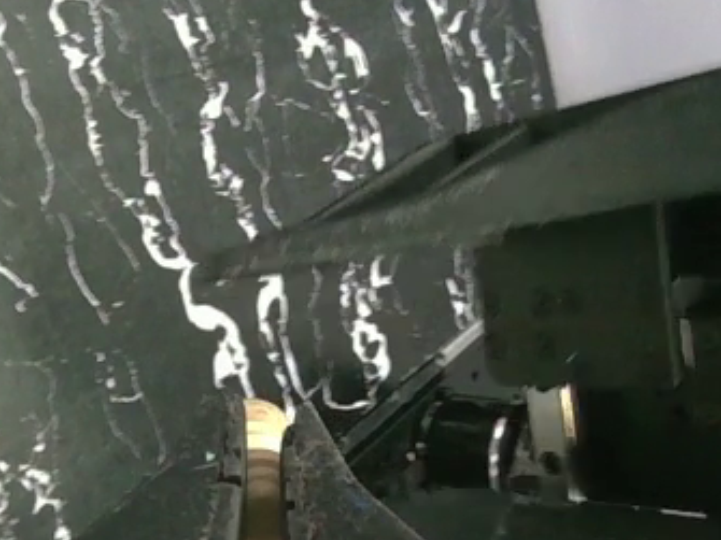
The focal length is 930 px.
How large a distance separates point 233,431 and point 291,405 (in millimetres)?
390

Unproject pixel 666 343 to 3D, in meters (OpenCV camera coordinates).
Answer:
(0.058, 0.014, 0.184)

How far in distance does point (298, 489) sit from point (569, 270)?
0.109 meters

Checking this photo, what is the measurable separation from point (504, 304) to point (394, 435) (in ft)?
1.208

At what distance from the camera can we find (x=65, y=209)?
15.67 inches

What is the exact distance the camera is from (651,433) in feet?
0.648

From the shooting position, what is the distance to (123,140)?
423mm

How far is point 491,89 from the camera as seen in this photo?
0.658m

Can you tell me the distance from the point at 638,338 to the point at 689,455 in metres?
0.026

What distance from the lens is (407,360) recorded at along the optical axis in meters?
0.587

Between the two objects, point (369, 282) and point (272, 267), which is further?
point (369, 282)

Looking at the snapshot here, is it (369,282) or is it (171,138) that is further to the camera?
(369,282)

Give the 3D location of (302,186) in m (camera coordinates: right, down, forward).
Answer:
(-0.033, -0.046, 0.514)

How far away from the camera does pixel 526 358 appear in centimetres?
20.6

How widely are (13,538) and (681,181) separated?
1.055 feet

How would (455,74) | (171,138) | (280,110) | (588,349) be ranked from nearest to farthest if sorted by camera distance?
(588,349) → (171,138) → (280,110) → (455,74)

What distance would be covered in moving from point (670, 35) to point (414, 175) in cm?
54.9

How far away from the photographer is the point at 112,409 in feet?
1.367

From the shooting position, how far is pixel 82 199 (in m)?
0.405

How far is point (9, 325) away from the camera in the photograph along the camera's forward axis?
0.378 metres

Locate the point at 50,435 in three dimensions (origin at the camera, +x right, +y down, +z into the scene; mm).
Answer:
(-135, 72, 392)

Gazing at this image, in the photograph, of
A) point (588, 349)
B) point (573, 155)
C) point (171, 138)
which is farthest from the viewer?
point (171, 138)

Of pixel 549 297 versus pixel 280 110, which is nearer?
pixel 549 297
